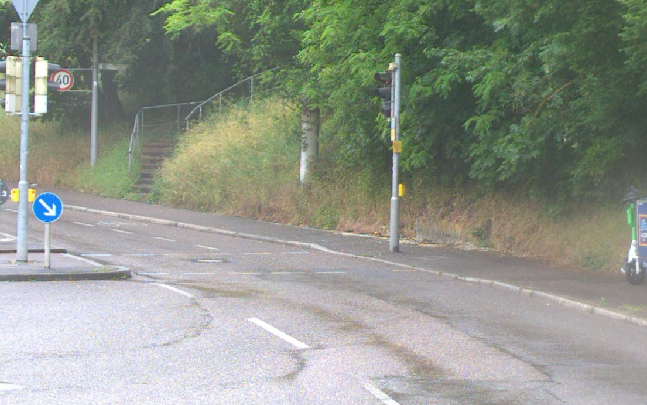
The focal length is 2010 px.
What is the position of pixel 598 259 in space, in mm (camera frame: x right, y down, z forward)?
(4129, 845, 30063)

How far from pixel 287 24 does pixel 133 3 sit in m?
12.2

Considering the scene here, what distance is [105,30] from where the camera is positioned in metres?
52.1

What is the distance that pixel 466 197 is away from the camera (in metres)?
36.5

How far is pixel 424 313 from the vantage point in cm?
2272

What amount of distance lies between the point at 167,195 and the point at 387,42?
492 inches

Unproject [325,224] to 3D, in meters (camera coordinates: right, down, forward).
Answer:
(0.04, 0.43, 40.76)

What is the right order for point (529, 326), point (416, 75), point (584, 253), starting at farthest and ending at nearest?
point (416, 75), point (584, 253), point (529, 326)

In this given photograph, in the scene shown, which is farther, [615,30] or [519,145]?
[519,145]

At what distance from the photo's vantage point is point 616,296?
24.5 metres

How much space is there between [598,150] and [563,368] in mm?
15259

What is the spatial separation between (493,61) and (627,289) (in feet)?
22.8

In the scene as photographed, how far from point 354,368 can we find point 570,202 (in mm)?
16624

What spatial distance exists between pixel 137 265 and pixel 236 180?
15486mm

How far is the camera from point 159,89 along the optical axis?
59.7 meters

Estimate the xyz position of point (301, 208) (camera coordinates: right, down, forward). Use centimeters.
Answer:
(-47, 12, 4180)

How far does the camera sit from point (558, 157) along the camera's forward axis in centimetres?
3288

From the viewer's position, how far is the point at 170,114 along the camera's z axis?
55857 mm

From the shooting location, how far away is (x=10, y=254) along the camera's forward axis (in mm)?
32442

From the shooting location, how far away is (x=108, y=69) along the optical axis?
180 ft

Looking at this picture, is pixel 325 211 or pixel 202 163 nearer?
pixel 325 211

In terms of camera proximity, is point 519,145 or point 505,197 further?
point 505,197

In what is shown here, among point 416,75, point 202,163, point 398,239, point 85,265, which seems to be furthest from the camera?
point 202,163
